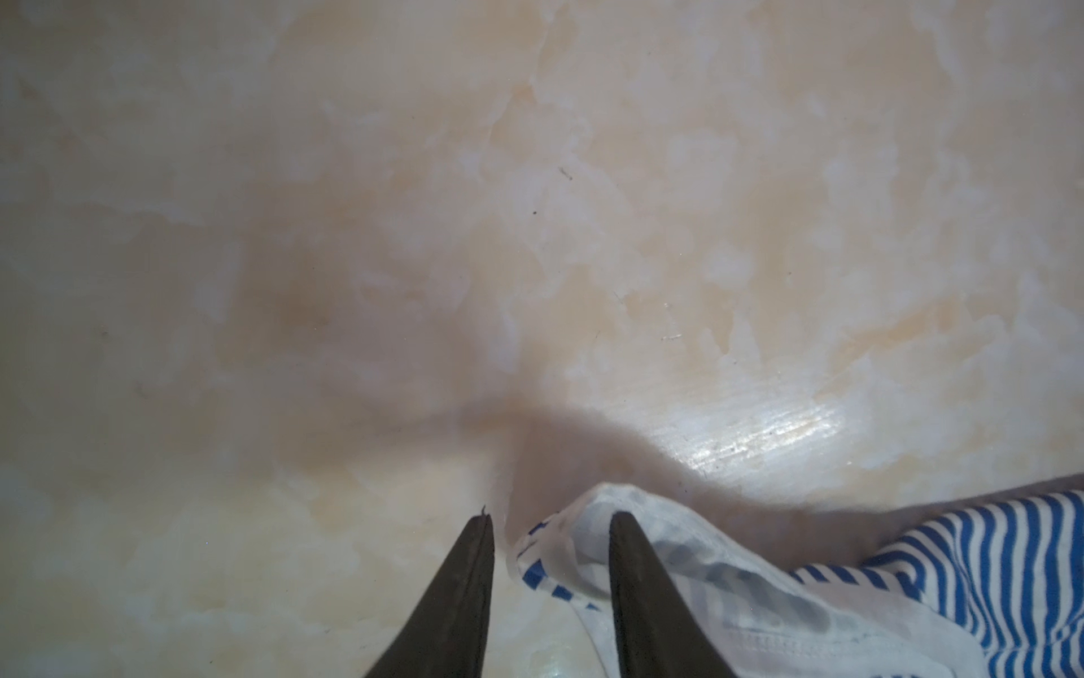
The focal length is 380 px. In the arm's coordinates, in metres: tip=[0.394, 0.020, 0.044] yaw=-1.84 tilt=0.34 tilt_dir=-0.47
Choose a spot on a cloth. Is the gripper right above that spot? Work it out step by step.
Cloth: pixel (961, 601)
Spot straight below the gripper: (535, 468)
Gap right in the picture ≈ 0.159 m
Gap up in the picture ≈ -0.053 m
Picture right, in the arm's axes = (cos(yaw), sin(yaw)) = (cos(-1.84), sin(-1.84)) = (-0.266, -0.964)
Picture up, in the arm's axes = (-sin(yaw), cos(yaw)) = (0.964, -0.266)
Move = gap right × picture right + gap up × picture up = 0.159 × (-0.266, -0.964) + (-0.053) × (0.964, -0.266) = (-0.093, -0.139) m
Goal = tip + move = (0.394, 0.020) + (-0.093, -0.139) = (0.301, -0.119) m
Distance to move = √((-0.093)² + (-0.139)²) = 0.167 m
Lined up (within 0.02 m)? 0.167 ≥ 0.02, so no
